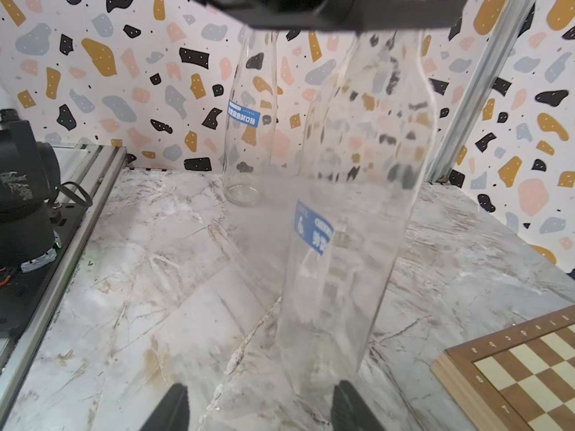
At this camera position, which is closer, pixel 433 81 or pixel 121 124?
pixel 121 124

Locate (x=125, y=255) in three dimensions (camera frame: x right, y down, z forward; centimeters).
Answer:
(-20.2, 4.6, 35.6)

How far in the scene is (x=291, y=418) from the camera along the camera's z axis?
24.8 cm

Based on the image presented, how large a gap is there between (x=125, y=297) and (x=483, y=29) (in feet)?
2.495

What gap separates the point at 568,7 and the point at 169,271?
2.460ft

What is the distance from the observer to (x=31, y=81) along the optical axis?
49.5 cm

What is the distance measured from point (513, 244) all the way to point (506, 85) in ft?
0.988

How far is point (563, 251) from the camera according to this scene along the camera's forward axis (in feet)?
1.804

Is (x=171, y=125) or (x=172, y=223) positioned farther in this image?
(x=171, y=125)

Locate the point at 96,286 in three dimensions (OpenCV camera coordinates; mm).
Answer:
(-211, 73, 312)

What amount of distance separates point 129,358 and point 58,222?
8.43 inches

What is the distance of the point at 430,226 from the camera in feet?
1.823

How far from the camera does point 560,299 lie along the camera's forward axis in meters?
0.455

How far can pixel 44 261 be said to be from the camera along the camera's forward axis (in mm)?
303

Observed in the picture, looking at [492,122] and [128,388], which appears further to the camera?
[492,122]

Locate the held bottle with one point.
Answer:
[349,181]

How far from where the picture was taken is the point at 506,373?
0.292 meters

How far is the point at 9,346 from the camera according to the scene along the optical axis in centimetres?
24.6
